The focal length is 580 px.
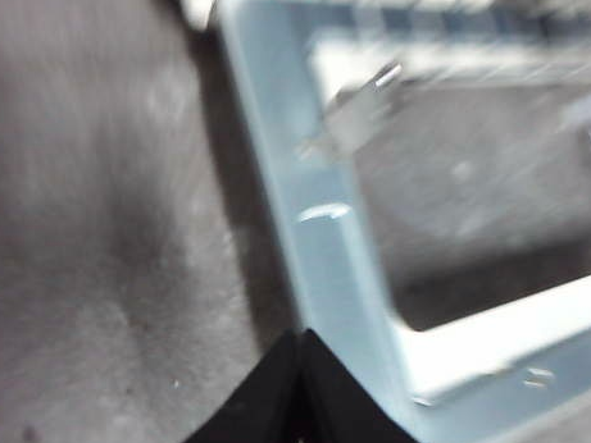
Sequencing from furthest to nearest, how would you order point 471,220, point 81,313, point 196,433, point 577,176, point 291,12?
point 577,176 > point 471,220 > point 291,12 > point 81,313 > point 196,433

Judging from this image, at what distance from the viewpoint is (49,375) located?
6.65 inches

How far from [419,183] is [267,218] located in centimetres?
8.1

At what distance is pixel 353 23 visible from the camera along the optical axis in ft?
0.707

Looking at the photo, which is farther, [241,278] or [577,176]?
[577,176]

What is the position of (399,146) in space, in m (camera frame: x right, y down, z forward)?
(0.047, -0.034, 0.260)

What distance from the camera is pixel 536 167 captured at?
0.304 metres

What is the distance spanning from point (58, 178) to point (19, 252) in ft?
0.086

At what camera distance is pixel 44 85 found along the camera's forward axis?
0.622 feet

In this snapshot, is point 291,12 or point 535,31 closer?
point 291,12

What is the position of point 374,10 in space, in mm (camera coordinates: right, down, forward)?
(31, -82, 224)

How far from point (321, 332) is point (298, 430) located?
5.9 centimetres

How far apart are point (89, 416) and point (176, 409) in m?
0.026

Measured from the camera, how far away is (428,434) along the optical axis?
0.177 meters

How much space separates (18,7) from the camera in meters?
0.193

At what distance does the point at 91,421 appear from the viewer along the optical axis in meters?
0.171

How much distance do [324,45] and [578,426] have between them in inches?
8.21

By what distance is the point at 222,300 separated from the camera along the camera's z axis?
0.657ft

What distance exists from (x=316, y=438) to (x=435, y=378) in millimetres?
100

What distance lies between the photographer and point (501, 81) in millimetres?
310

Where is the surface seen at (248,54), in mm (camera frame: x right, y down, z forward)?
(-15, -53, 183)

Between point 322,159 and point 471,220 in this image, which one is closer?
point 322,159

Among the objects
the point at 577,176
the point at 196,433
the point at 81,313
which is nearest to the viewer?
the point at 196,433
